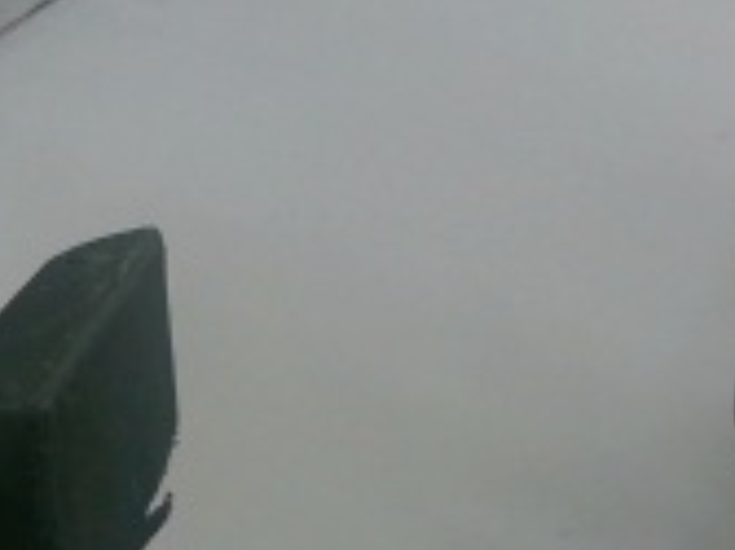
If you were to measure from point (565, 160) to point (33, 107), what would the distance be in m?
0.18

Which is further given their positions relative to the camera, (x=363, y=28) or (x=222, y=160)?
(x=363, y=28)

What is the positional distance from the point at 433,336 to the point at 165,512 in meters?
0.08

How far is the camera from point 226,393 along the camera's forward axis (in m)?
0.24

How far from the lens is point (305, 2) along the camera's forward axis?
0.36 m

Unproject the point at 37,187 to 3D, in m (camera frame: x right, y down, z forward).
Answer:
(-0.102, -0.027, 0.298)

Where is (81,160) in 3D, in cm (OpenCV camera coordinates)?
(-9.0, -3.6, 30.6)

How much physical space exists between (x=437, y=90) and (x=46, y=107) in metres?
0.13

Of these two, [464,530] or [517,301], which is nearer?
[464,530]

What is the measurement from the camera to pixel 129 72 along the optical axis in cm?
33.9

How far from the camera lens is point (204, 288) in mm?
262

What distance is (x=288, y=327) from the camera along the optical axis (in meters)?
0.25

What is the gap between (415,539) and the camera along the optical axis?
0.20 m

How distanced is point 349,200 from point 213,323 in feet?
0.19

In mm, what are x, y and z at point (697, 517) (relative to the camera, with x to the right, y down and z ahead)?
(71, 52, 202)

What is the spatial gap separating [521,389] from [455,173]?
83 millimetres

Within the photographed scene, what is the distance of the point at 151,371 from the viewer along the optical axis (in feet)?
0.31

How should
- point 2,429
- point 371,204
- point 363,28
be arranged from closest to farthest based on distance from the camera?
point 2,429 → point 371,204 → point 363,28

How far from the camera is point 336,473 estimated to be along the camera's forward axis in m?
0.22

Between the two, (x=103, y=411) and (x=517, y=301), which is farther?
(x=517, y=301)

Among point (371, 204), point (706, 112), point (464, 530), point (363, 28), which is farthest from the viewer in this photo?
point (363, 28)

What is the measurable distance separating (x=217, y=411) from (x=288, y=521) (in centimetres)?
3.6

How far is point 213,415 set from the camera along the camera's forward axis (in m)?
0.23
